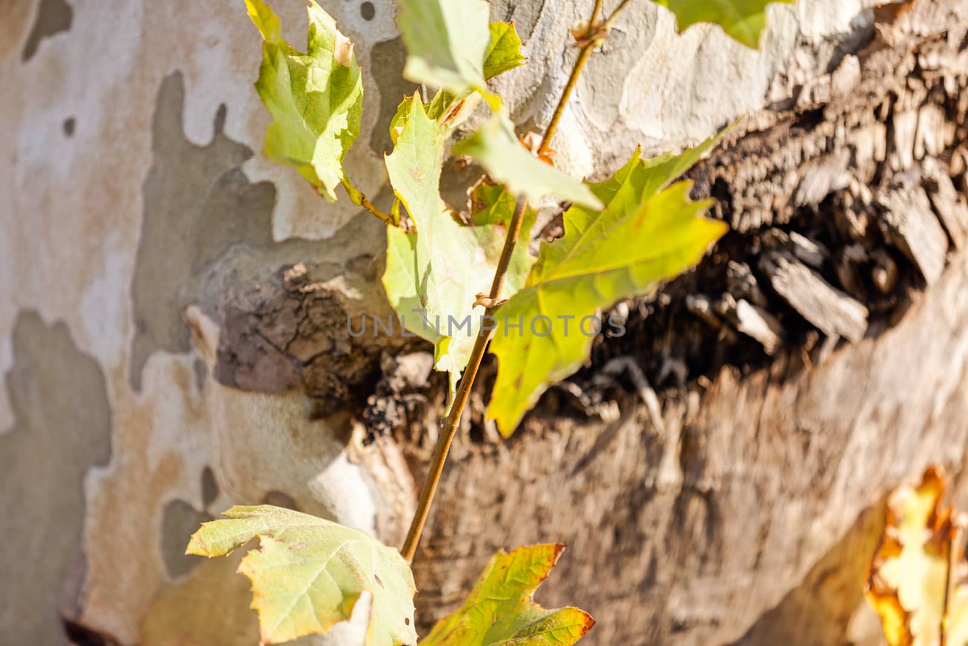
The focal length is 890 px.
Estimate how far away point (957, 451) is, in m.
0.45
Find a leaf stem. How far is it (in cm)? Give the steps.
Pixel: (461, 393)
Edges: (406, 559), (522, 195)
Size in pixels = √((522 - 406)² + (559 - 195)²) = 382 px
Physical size ≈ 11.6 cm
Distance = focal length · physical size / size in pixels = 890 · 11.6 / 382 = 27.0 cm
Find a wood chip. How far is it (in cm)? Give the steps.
Pixel: (814, 296)
Edges: (762, 257), (864, 334)
Size in pixels = √((864 - 762)² + (334 - 257)²) = 128 px
Physical size ≈ 5.4 cm
Distance = focal length · physical size / size in pixels = 890 · 5.4 / 128 = 37.5 cm
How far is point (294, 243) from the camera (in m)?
0.34
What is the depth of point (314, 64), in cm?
26.4
